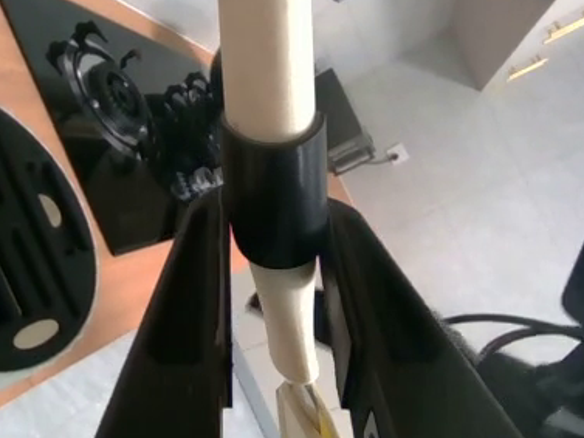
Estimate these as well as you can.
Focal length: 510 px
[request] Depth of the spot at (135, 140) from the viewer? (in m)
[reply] Estimated at 0.791 metres.
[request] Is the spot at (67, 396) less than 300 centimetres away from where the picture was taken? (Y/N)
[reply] Y
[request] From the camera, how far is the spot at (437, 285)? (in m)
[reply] Around 2.521 metres.
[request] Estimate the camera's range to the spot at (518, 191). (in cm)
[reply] 245.3 centimetres, roughly.
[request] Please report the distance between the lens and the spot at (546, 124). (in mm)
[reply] Its depth is about 2413 millimetres.
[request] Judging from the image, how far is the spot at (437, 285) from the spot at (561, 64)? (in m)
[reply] Roughly 1.140 metres in a straight line.
